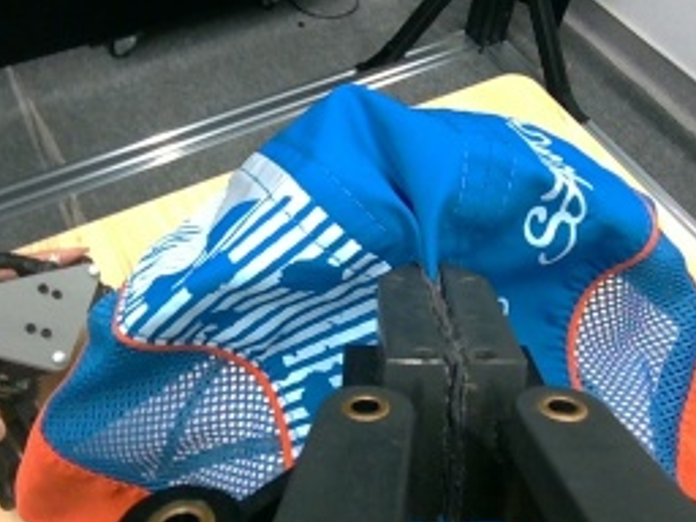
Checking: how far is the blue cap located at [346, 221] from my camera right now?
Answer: about 124 mm
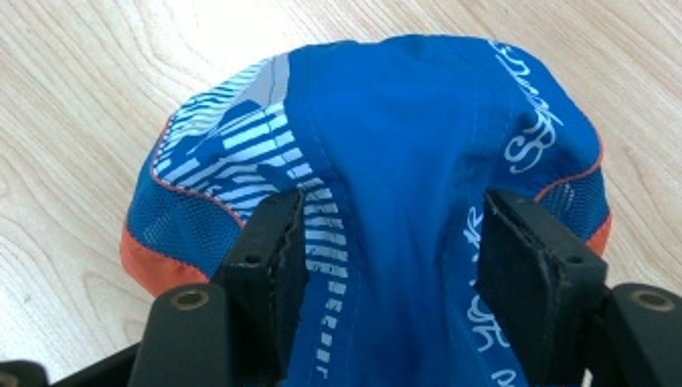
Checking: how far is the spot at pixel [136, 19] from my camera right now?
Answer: about 216 mm
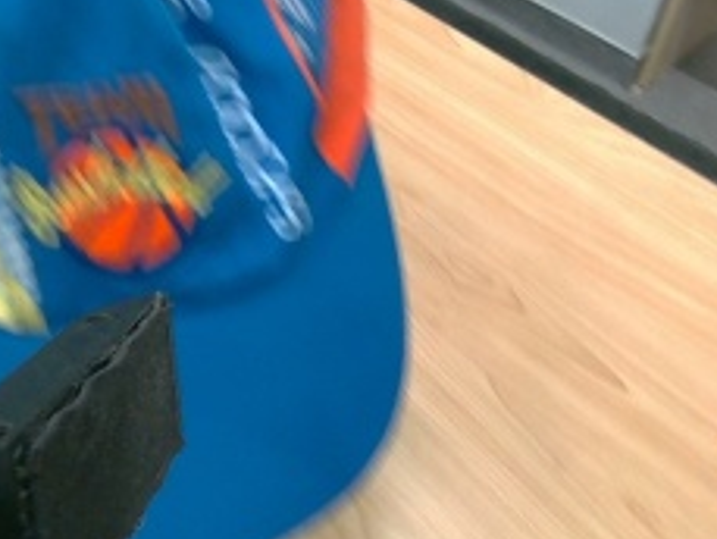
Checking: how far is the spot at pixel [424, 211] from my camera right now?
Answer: about 443 mm
